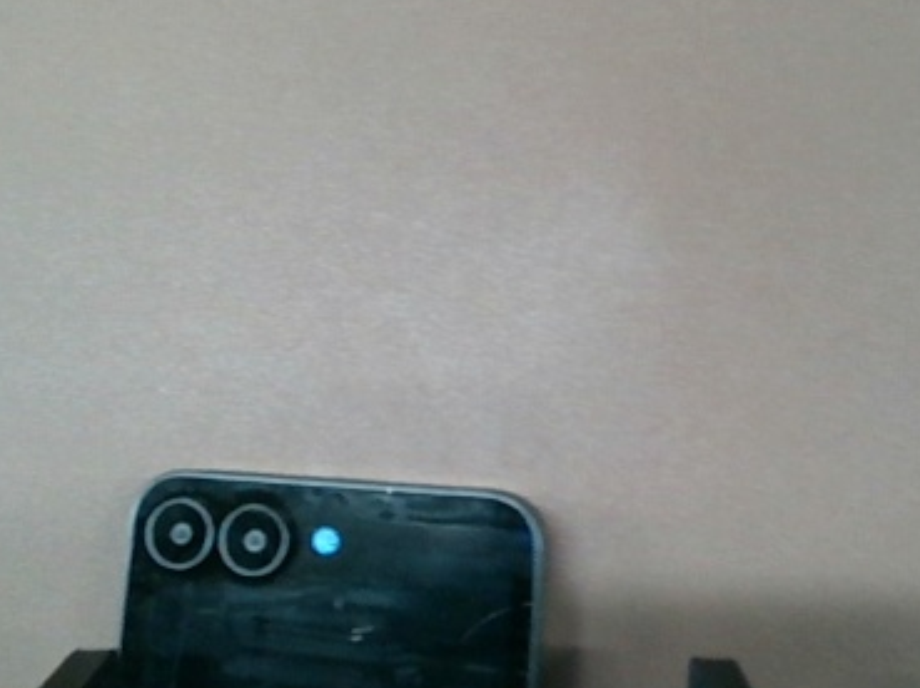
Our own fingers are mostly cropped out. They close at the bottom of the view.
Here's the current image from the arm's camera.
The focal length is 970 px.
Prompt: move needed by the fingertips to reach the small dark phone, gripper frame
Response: 1.4 cm to the left, 0.9 cm up, 0.2 cm back

